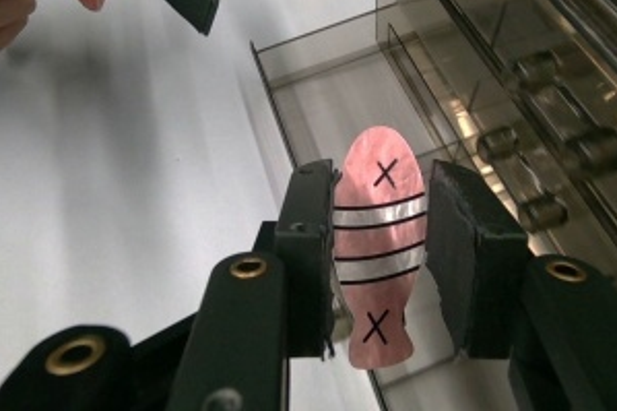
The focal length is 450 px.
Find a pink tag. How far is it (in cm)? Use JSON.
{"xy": [380, 199], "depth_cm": 9.2}
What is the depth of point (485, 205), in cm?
7.7
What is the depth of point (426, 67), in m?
0.20
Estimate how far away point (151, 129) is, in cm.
22.1
